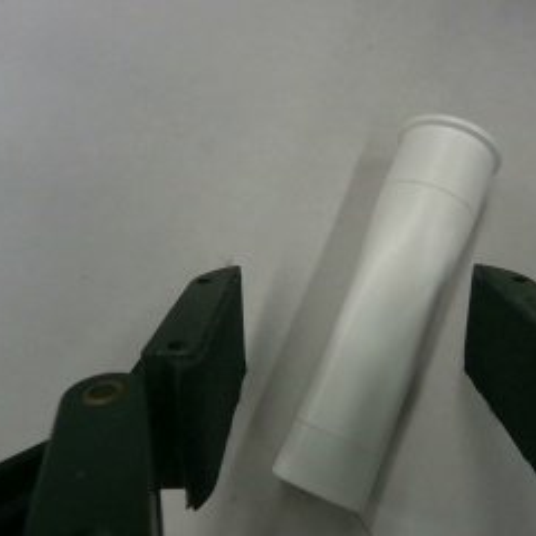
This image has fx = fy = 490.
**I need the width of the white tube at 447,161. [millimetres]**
Maybe 18 millimetres.

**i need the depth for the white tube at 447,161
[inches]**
4.4 inches or so.

